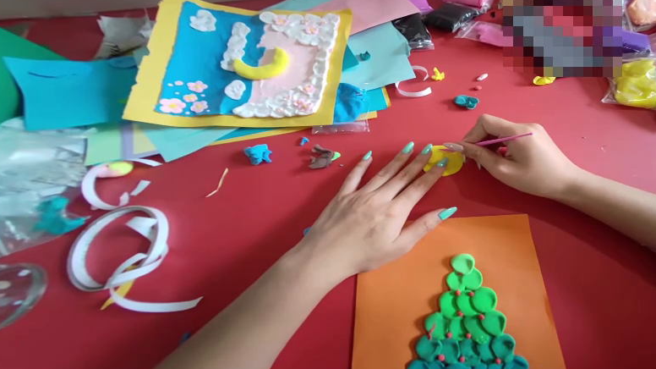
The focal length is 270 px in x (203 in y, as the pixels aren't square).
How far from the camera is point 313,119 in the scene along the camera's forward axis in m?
0.31

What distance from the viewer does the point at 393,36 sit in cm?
30.9

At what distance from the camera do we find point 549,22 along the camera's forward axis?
22.1 centimetres

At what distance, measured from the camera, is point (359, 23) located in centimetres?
33.2

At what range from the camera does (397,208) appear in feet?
0.73

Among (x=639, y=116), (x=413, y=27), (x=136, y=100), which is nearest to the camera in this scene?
(x=639, y=116)

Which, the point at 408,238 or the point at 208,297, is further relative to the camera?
the point at 208,297

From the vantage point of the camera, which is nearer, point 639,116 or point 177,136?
point 639,116

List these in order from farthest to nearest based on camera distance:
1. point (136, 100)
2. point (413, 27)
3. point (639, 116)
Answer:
point (136, 100)
point (413, 27)
point (639, 116)

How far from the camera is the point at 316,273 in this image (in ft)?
0.72

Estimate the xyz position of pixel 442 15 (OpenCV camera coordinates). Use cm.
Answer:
(13.4, -28.9, 29.2)

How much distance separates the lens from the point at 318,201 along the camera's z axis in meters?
0.28

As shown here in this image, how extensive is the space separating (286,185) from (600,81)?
1.210 ft

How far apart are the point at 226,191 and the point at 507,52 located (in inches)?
14.99

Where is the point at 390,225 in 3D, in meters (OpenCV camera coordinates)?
(0.048, 0.044, 0.219)

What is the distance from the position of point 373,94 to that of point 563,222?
266 millimetres

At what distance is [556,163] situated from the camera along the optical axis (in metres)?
0.15

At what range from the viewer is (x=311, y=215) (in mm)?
278

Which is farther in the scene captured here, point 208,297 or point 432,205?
point 208,297

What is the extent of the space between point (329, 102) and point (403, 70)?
0.321 feet

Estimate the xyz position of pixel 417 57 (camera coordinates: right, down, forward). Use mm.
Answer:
(103, -212, 305)

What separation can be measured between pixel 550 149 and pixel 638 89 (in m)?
0.17

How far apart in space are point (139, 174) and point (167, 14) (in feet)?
0.77
